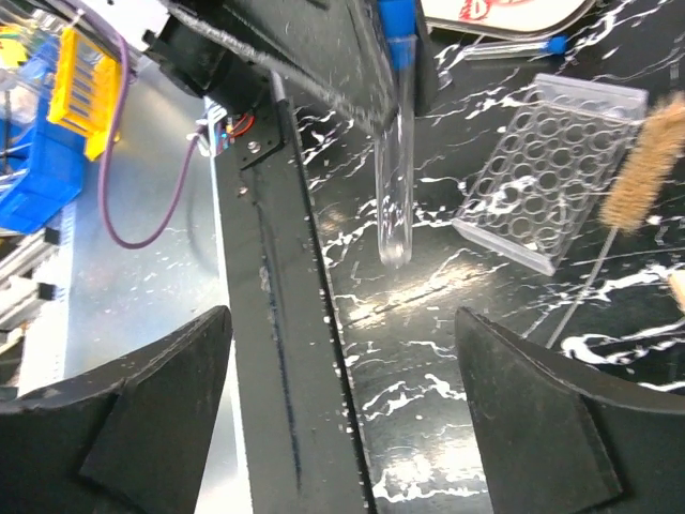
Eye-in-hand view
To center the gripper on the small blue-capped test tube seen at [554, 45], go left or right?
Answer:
right
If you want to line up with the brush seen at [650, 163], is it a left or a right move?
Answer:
right
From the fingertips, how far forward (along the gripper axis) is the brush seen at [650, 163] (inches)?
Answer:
5.7 inches
